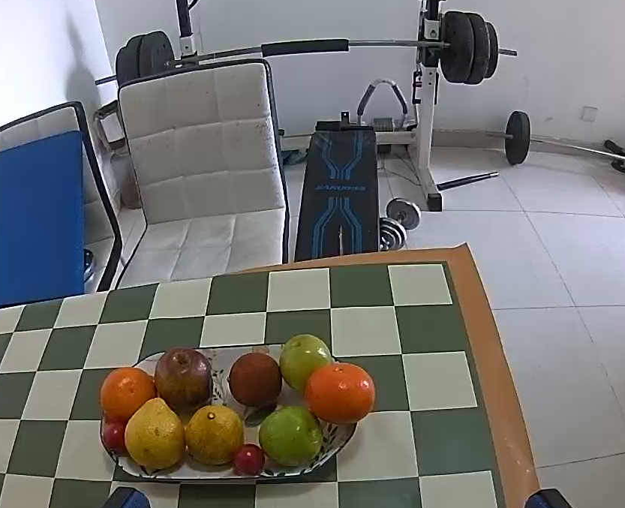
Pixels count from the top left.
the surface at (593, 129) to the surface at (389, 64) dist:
4.0 feet
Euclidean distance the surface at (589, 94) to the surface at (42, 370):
8.8 feet
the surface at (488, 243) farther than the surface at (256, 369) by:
4.4 feet
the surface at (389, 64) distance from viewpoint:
6.8 feet
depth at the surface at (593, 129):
7.4 feet
